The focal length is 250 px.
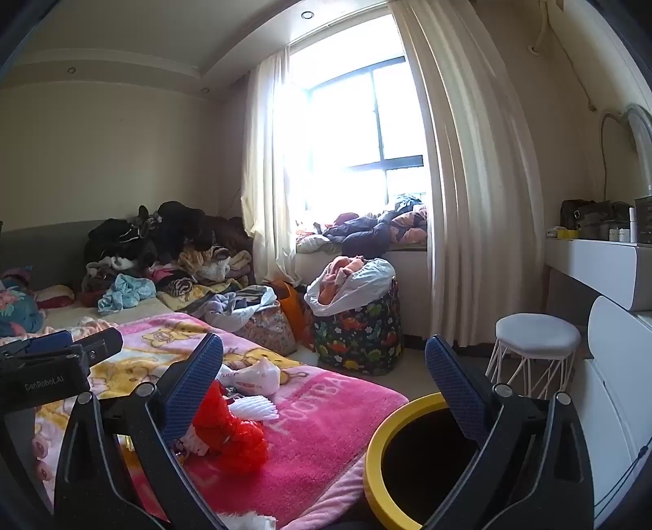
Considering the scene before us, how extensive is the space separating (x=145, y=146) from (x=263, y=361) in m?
2.728

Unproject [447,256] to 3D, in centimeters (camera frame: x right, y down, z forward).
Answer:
(64.7, -6.0, 120.6)

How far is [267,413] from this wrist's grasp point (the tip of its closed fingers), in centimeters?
23.1

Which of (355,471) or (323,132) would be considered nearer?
(355,471)

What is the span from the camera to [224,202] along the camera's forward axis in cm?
252.6

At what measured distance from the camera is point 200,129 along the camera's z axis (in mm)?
2371

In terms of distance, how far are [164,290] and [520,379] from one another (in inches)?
88.11

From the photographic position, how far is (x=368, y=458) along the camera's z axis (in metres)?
0.212

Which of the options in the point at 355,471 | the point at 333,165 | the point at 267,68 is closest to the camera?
the point at 355,471

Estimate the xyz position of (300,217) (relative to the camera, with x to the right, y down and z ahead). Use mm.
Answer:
(-214, -446, 2197)

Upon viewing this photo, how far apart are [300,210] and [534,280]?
1.931 m

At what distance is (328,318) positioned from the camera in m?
1.307

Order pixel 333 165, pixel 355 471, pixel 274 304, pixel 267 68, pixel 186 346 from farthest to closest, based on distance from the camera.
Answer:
1. pixel 333 165
2. pixel 267 68
3. pixel 274 304
4. pixel 186 346
5. pixel 355 471

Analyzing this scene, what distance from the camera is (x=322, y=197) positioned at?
262.4cm

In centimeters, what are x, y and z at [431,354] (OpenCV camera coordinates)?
(5.0, 4.1, 10.5)

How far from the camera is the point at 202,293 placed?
1.670 meters

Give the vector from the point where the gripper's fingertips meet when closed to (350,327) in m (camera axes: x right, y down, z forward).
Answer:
(0.129, 0.269, 1.117)

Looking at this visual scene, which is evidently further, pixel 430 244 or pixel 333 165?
pixel 333 165

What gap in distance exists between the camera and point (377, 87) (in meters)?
2.113

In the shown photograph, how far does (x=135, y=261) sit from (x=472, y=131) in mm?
2311

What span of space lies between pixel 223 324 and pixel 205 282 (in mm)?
534

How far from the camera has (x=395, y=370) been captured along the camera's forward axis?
130.0cm

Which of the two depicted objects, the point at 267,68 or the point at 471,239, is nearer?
the point at 471,239

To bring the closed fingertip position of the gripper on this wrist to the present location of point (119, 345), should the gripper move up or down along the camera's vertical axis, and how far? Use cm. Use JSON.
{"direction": "down", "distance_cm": 1.9}

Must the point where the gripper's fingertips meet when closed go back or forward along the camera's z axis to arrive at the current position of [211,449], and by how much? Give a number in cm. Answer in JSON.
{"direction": "forward", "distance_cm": 9.7}

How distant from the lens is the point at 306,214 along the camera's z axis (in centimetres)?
236.6

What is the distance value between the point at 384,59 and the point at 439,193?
2043 millimetres
